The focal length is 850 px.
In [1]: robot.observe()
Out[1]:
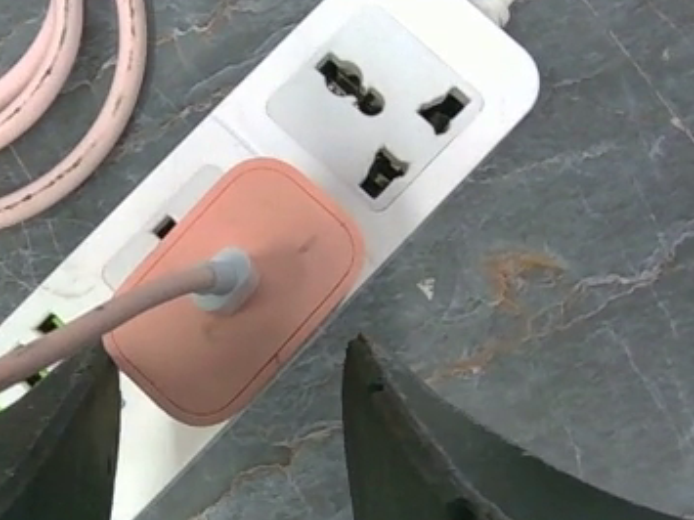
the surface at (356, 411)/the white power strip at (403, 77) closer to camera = the surface at (356, 411)
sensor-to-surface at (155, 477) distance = 7 inches
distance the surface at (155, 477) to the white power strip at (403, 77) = 4 inches
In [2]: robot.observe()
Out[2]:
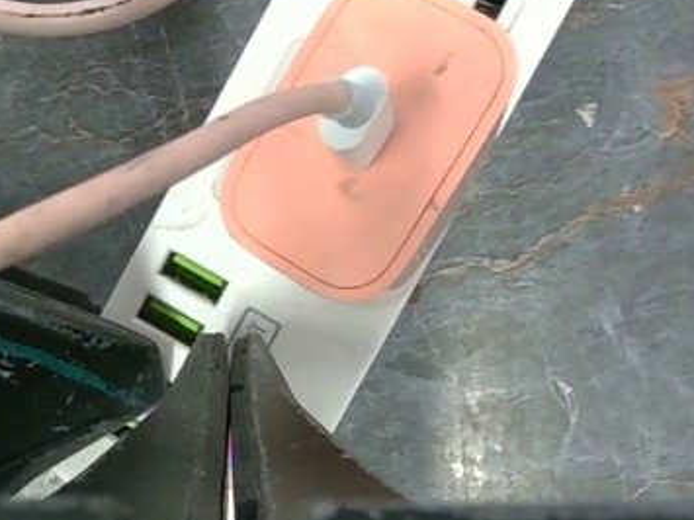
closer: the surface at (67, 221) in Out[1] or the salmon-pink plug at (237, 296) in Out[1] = the salmon-pink plug at (237, 296) in Out[1]
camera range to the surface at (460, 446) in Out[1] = 4 inches
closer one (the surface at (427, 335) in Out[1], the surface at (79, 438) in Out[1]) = the surface at (79, 438) in Out[1]
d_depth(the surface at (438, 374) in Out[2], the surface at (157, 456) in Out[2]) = 4 inches
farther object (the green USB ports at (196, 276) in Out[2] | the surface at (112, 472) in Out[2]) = the green USB ports at (196, 276) in Out[2]
